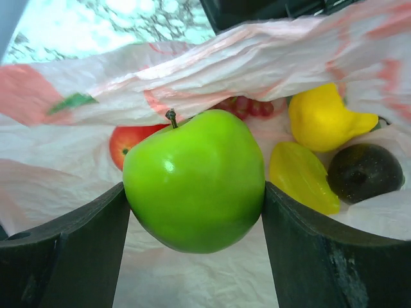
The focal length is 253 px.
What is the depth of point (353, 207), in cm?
28.3
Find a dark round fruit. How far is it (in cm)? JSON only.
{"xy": [365, 172], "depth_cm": 23.5}
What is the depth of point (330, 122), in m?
0.246
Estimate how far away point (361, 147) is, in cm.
25.0
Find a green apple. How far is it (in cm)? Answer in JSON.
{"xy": [193, 180], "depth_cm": 10.9}
